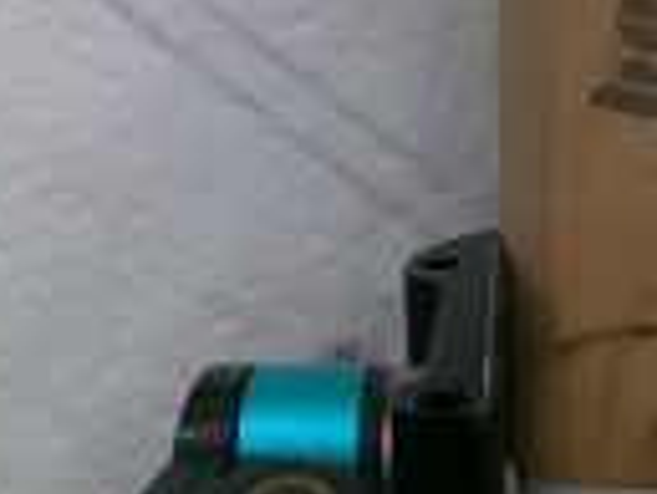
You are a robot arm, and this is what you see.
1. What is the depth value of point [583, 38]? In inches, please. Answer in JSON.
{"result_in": 3.2}
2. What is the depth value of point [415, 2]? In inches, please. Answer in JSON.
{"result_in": 4.9}
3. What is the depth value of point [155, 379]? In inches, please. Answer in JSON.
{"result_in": 5.0}
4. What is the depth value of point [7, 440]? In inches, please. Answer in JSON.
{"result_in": 5.1}
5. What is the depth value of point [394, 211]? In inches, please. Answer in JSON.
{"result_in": 4.8}
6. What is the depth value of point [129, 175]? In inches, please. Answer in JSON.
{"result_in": 5.1}
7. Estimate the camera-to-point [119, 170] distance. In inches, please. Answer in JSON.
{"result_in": 5.1}
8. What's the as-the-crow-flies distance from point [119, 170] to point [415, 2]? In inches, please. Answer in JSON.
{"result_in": 1.5}
